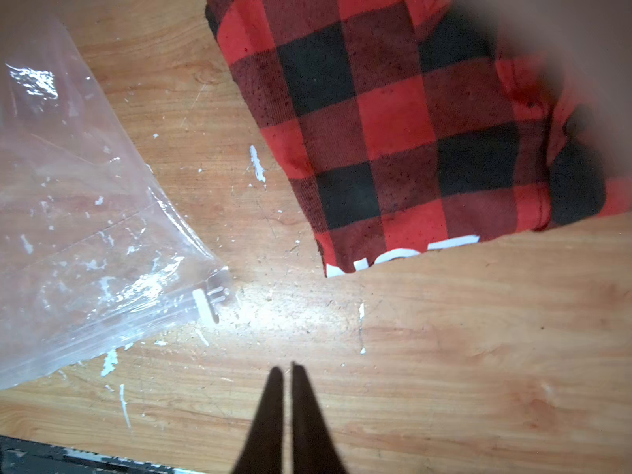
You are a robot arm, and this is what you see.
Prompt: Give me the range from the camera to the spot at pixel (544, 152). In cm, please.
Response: 16.3 centimeters.

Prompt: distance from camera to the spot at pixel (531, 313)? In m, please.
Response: 0.215 meters.

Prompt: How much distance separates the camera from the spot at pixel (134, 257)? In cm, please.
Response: 23.4 centimeters.

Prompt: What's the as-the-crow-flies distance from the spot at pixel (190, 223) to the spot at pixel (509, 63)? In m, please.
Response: 0.242 meters.

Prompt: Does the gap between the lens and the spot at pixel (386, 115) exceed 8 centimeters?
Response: Yes.

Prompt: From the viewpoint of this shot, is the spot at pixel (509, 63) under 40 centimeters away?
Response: Yes.

